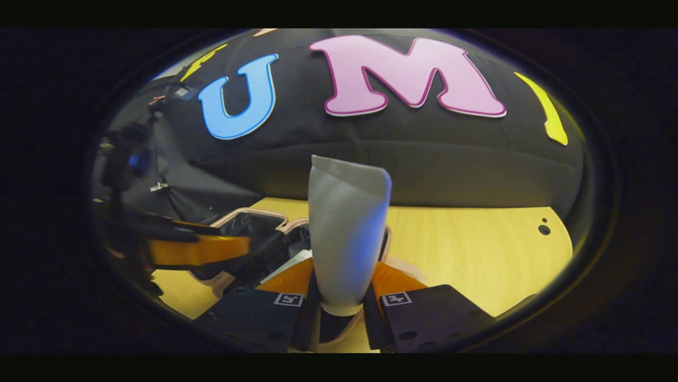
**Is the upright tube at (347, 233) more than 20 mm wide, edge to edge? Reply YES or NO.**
YES

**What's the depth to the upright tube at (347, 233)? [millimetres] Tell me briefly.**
From the lens, the upright tube at (347, 233) is about 69 mm away.

